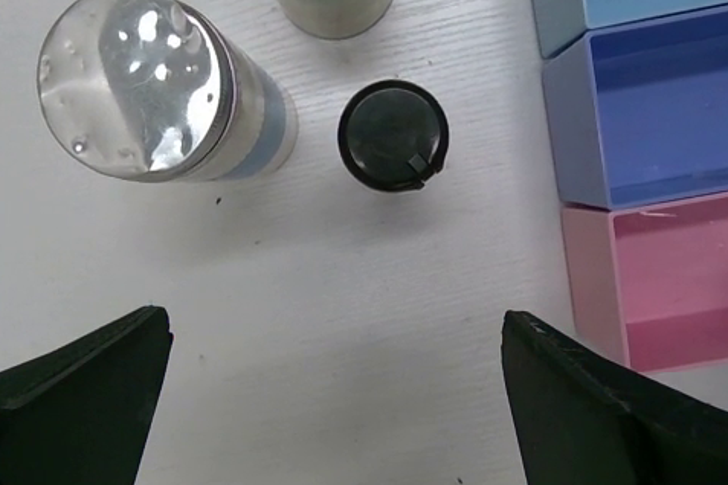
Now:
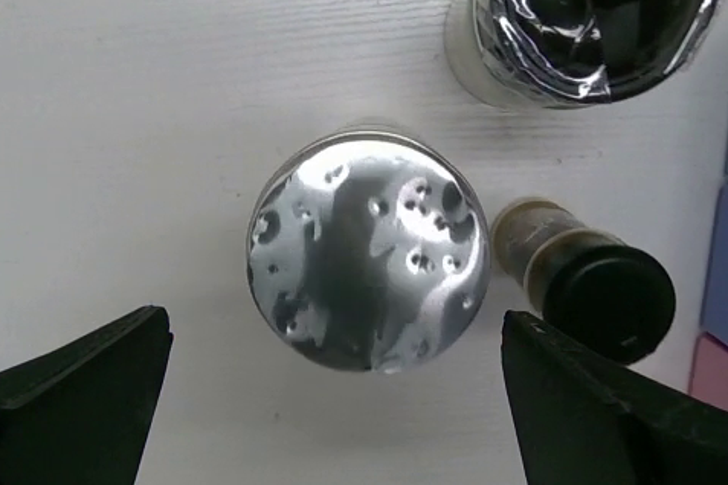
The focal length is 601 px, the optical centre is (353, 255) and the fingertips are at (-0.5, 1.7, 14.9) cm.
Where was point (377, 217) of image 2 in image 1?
[127, 43]
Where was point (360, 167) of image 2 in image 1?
[109, 7]
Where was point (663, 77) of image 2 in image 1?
out of view
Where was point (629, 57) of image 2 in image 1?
out of view
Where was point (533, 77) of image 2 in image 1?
out of view
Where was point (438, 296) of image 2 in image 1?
[185, 94]
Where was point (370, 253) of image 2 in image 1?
[129, 70]
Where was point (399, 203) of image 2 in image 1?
[140, 30]
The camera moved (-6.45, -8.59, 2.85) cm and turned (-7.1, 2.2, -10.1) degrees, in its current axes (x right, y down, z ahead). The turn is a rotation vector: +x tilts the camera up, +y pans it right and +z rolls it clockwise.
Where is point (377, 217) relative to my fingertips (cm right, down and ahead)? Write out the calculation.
Match in image 1: (127, 43)
Lens distortion: small
Without the rotation = (127, 43) rotated by (7.1, -2.2, 10.1) degrees = (137, -91)
Parallax in y = -91 − 217 = -308 px
Pixels from centre = -91 − 255 = -346 px
Depth = (focal length × move down − pixels from centre × move ahead) ÷ parallax = (601 × (-8.59) − (-346) × 2.85) ÷ (-308) = (-5162.59 − (-986.1)) ÷ (-308) = -4176.49 ÷ (-308) = 13.6 cm
Right of the camera = (x − centre x) × depth ÷ focal length = (377 − 353) × 13.6 ÷ 601 = 0.5 cm
Down from the camera = (y − centre y) × depth ÷ focal length = (217 − 255) × 13.6 ÷ 601 = -0.9 cm
Offset = (right, down, depth) − fingertips = (0.5, -0.9, 13.6) − (-0.5, 1.7, 14.9) = (1.0, -2.6, -1.3) cm
Between the fingers? no
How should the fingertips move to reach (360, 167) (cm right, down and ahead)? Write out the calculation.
Match in image 1: (109, 7)
Lens distortion: small
Without the rotation = (109, 7) rotated by (7.1, -2.2, 10.1) degrees = (123, -136)
Parallax in y = -136 − 167 = -303 px
Pixels from centre = -136 − 255 = -391 px
Depth = (focal length × move down − pixels from centre × move ahead) ÷ parallax = (601 × (-8.59) − (-391) × 2.85) ÷ (-303) = (-5162.59 − (-1114.35)) ÷ (-303) = -4048.24 ÷ (-303) = 13.4 cm
Right of the camera = (x − centre x) × depth ÷ focal length = (360 − 353) × 13.4 ÷ 601 = 0.2 cm
Down from the camera = (y − centre y) × depth ÷ focal length = (167 − 255) × 13.4 ÷ 601 = -2.0 cm
Offset = (right, down, depth) − fingertips = (0.2, -2.0, 13.4) − (-0.5, 1.7, 14.9) = (0.7, -3.7, -1.5) cm
Between the fingers? no
